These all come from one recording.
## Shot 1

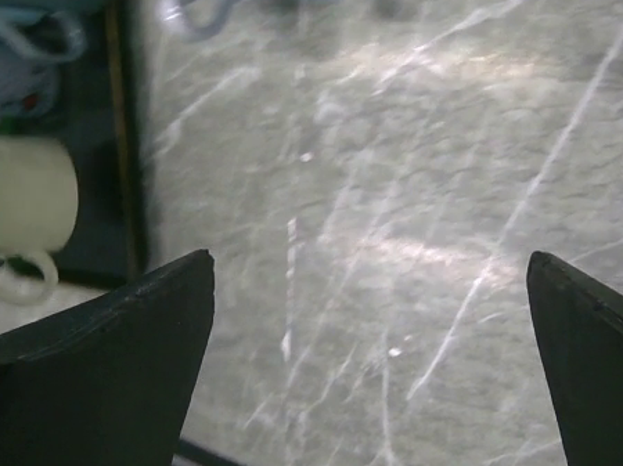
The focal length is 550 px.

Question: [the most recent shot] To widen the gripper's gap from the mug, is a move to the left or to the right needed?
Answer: right

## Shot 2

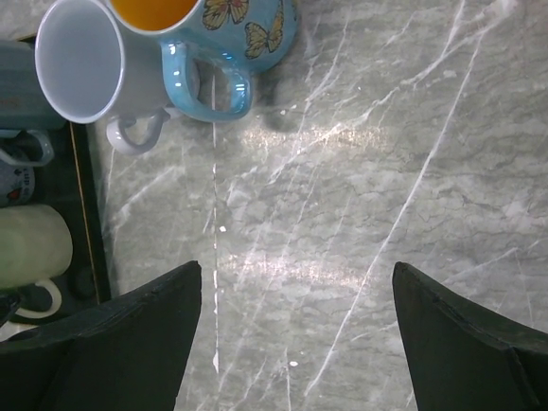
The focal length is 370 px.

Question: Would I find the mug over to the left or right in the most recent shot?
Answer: left

